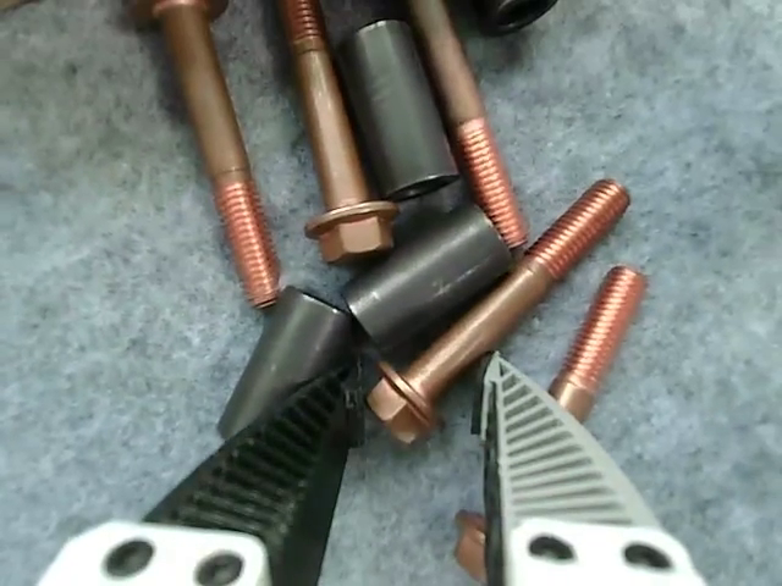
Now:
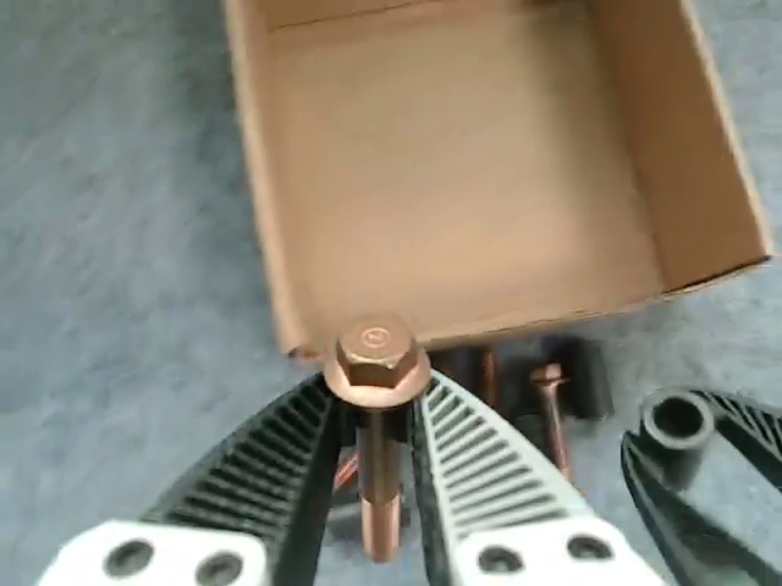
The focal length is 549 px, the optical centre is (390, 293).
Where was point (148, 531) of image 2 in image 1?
on the gripper
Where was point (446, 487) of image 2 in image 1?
on the gripper
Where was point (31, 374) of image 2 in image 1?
out of view
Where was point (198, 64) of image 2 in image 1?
out of view
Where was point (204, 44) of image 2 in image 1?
out of view
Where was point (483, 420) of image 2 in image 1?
on the gripper
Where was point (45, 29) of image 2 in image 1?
out of view
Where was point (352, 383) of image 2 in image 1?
moved
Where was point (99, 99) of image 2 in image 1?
out of view
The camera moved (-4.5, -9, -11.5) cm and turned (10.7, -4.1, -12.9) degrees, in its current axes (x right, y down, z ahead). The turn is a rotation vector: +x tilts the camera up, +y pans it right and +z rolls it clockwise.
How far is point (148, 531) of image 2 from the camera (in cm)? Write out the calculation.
Match in image 1: it moves with the camera, so can't triangulate
Depth ≈ 7.5 cm
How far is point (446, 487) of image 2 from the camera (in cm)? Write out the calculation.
Match in image 1: it moves with the camera, so can't triangulate
Depth ≈ 8.7 cm
